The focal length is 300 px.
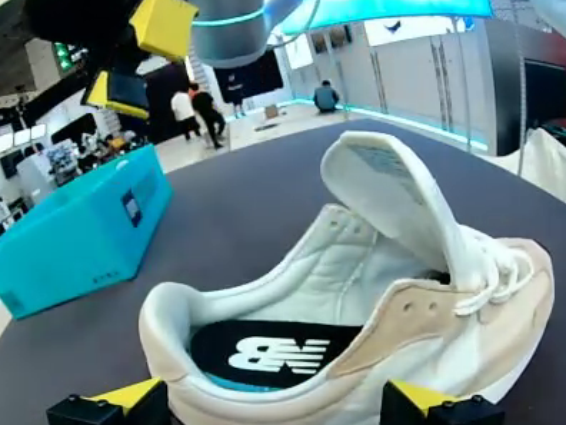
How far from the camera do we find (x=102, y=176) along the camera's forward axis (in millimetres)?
656

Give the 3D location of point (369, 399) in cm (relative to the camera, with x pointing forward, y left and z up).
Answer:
(10.6, -3.8, -7.7)

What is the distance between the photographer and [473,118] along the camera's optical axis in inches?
111.37

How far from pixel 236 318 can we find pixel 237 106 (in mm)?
7893

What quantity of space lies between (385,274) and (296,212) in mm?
275

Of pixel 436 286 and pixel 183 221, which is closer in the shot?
pixel 436 286

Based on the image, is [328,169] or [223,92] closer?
[328,169]

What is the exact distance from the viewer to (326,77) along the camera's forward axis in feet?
20.95

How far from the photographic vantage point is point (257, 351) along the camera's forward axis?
141mm

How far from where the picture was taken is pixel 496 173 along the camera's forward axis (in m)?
0.43

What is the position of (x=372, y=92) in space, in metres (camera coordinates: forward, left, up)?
(5.050, -1.593, 2.234)

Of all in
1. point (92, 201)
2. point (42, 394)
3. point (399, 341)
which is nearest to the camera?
point (399, 341)

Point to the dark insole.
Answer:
(273, 352)

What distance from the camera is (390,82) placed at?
434.6 cm

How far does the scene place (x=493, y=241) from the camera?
0.15 m

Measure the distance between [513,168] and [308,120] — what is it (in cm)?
463.1

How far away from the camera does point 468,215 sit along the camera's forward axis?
1.112 ft
